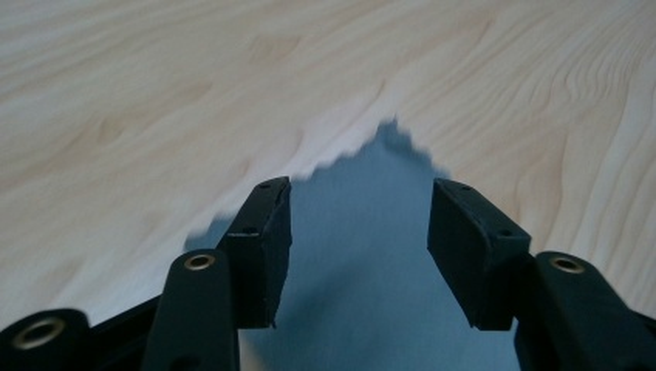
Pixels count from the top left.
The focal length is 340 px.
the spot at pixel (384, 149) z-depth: 18.2 centimeters.
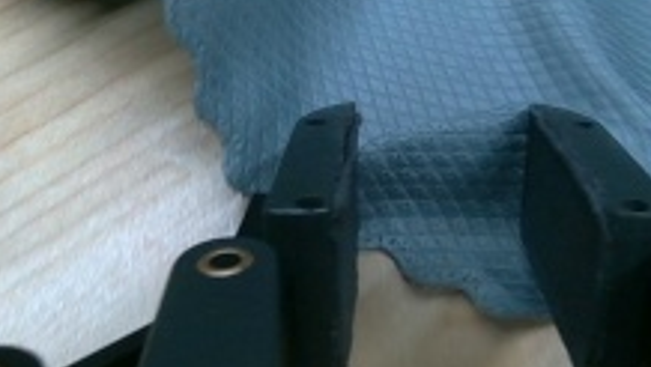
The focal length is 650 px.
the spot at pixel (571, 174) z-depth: 7.7 centimeters.
